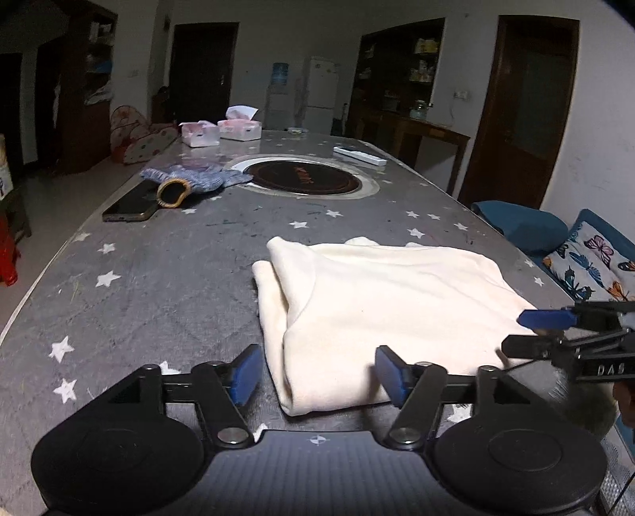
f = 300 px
Operator: Is the spot at (x=281, y=107) nearer the camera than the spot at (x=167, y=249) is? (yes/no)
Robot: No.
Operator: between the spot at (x=286, y=162) and the spot at (x=298, y=74) which is further from camera
Robot: The spot at (x=298, y=74).
Operator: Straight-line distance, the spot at (x=298, y=74) to the spot at (x=167, y=249)?
Robot: 4947 millimeters.
Operator: From this vantage point, how far off is the spot at (x=253, y=145)?
Robot: 762 millimeters.
